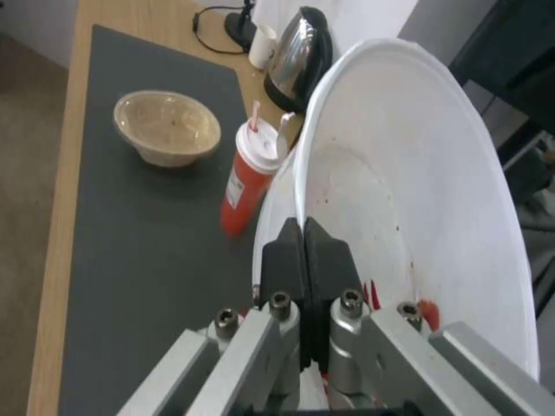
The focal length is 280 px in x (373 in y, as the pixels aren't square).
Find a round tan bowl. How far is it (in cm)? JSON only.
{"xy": [172, 130], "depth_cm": 64.2}
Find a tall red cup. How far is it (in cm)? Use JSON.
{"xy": [255, 160], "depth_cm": 46.9}
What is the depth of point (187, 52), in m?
0.84
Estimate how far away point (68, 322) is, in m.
0.41
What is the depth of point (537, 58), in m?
0.55
